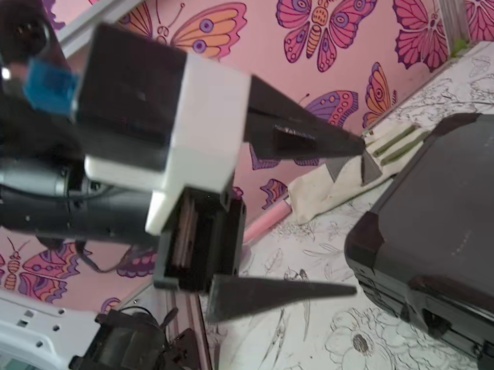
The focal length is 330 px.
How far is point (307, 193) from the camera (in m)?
0.612
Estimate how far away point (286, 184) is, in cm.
73.0
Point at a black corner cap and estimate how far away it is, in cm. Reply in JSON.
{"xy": [363, 240], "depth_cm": 32.4}
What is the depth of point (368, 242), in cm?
32.0
